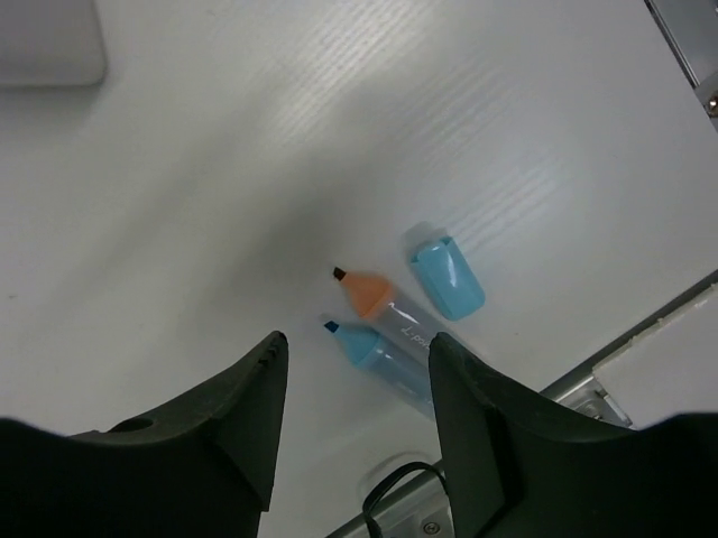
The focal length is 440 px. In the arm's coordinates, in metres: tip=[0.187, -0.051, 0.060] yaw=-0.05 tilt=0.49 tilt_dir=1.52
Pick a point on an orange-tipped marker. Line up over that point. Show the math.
Orange-tipped marker: pixel (368, 294)
Spot straight below the gripper: (359, 264)
Error right in the picture ≈ 0.004 m
Error up in the picture ≈ -0.014 m
Picture right, in the arm's axes = (cos(yaw), sin(yaw)) = (cos(-0.05), sin(-0.05)) = (0.999, -0.050)
Picture up, in the arm's axes = (-sin(yaw), cos(yaw)) = (0.050, 0.999)
Move = error right * picture right + error up * picture up = 0.004 * (0.999, -0.050) + (-0.014) * (0.050, 0.999) = (0.003, -0.014) m
Goal = tip + move = (0.187, -0.051) + (0.003, -0.014) = (0.190, -0.065) m
Distance to move = sqrt(0.003^2 + (-0.014)^2) = 0.014 m
Lined up before moving (within 0.02 m)? 0.014 < 0.02, so yes
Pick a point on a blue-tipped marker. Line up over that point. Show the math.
Blue-tipped marker: pixel (365, 342)
Spot straight below the gripper: (359, 264)
Error right in the picture ≈ 0.002 m
Error up in the picture ≈ -0.040 m
Picture right, in the arm's axes = (cos(yaw), sin(yaw)) = (cos(-0.05), sin(-0.05)) = (0.999, -0.050)
Picture up, in the arm's axes = (-sin(yaw), cos(yaw)) = (0.050, 0.999)
Move = error right * picture right + error up * picture up = 0.002 * (0.999, -0.050) + (-0.040) * (0.050, 0.999) = (0.000, -0.040) m
Goal = tip + move = (0.187, -0.051) + (0.000, -0.040) = (0.187, -0.091) m
Distance to move = sqrt(0.000^2 + (-0.040)^2) = 0.040 m
Lined up before moving (within 0.02 m)? 0.040 >= 0.02, so no
